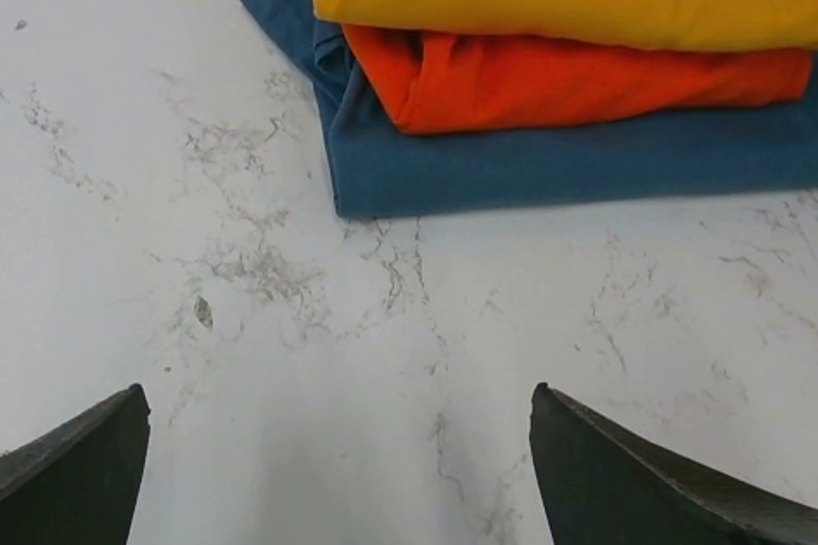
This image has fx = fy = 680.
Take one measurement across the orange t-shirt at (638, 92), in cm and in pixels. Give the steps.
Actual size ≈ 16.7 cm
Edges: (369, 78), (784, 100)
Size in pixels = √((784 - 369)² + (100 - 78)²) = 416 px
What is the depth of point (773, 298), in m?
0.25
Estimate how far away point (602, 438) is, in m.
0.11
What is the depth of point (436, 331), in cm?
23.9
